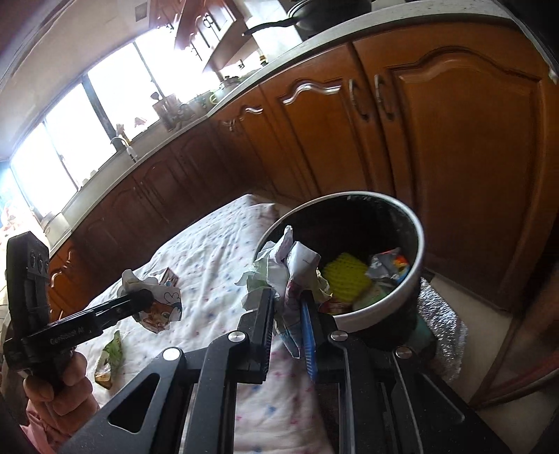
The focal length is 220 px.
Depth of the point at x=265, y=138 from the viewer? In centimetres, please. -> 92.8
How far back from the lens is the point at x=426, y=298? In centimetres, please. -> 38.3
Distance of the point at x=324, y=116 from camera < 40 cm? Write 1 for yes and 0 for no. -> 0
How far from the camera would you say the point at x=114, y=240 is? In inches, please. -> 50.5
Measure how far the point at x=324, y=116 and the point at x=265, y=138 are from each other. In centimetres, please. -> 44.7
